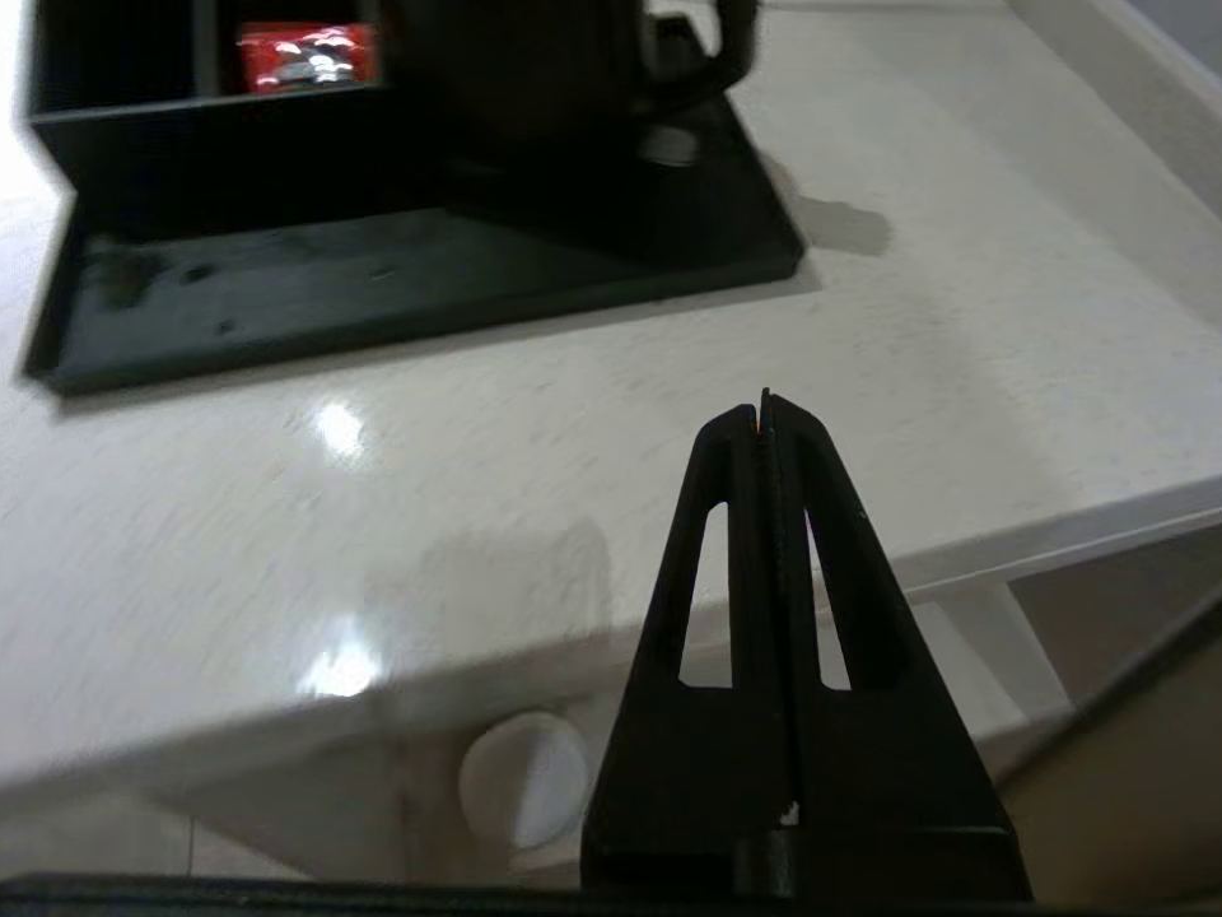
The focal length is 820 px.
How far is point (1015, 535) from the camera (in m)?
0.335
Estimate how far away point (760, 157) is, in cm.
42.8
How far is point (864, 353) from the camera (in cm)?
38.1
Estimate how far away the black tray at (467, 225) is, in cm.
38.4
